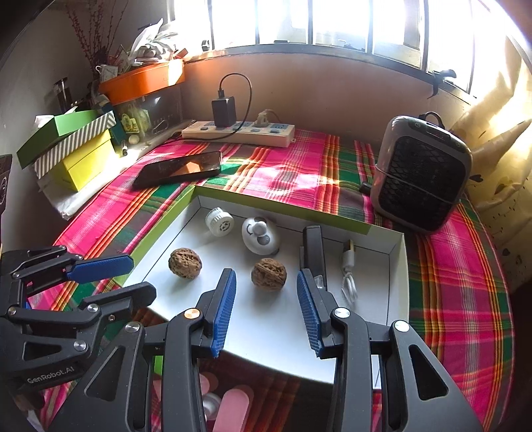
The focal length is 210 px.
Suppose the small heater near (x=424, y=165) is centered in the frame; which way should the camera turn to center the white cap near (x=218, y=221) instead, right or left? left
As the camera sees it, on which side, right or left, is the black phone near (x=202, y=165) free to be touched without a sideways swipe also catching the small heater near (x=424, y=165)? left
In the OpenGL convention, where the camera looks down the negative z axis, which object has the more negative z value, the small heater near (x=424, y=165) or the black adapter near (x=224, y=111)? the black adapter
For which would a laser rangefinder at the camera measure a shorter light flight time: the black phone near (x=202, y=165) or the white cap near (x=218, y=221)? the white cap
